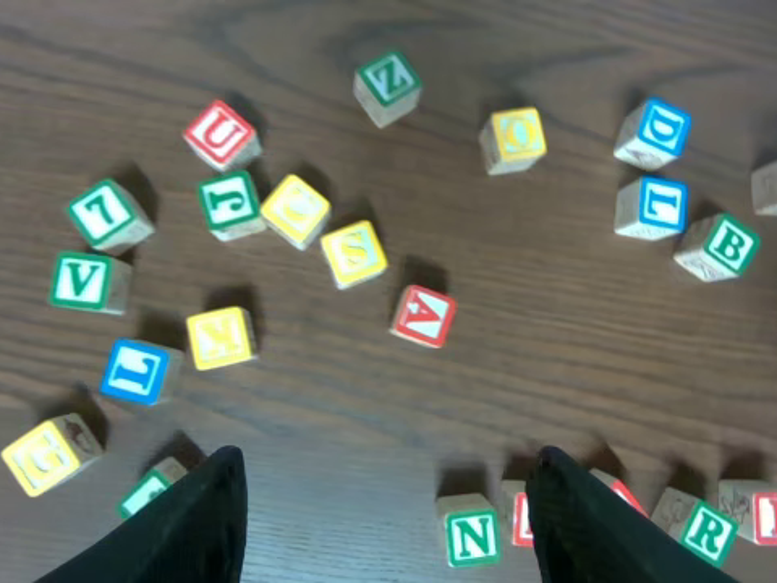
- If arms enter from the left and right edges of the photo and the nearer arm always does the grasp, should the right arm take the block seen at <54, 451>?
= no
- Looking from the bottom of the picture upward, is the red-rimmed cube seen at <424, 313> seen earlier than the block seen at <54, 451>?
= no
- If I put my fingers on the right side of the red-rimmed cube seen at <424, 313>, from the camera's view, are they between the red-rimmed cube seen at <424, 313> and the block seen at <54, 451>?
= no
